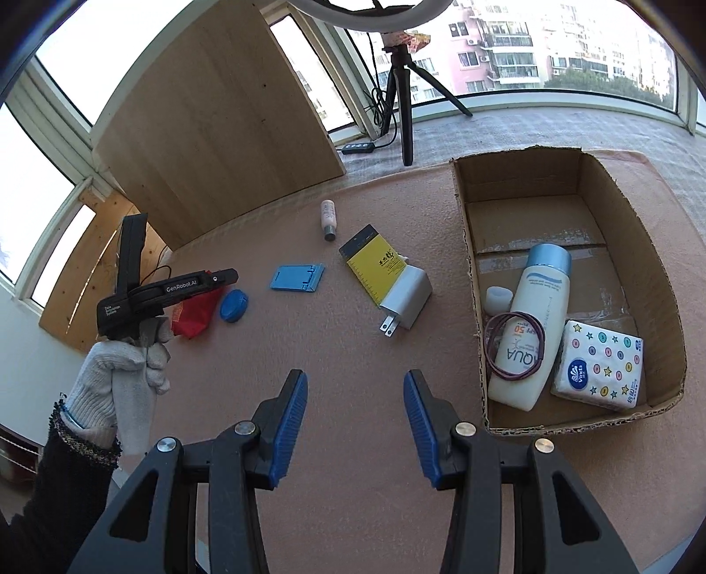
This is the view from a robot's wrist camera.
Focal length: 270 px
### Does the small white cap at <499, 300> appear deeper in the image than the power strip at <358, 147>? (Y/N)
N

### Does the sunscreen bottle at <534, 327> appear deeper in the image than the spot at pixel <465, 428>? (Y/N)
Y

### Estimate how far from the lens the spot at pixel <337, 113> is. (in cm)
45.9 centimetres

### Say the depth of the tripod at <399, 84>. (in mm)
298 millimetres

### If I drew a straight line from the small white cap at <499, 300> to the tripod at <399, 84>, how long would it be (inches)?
13.4 inches

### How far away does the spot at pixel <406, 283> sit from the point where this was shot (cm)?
23.4 centimetres

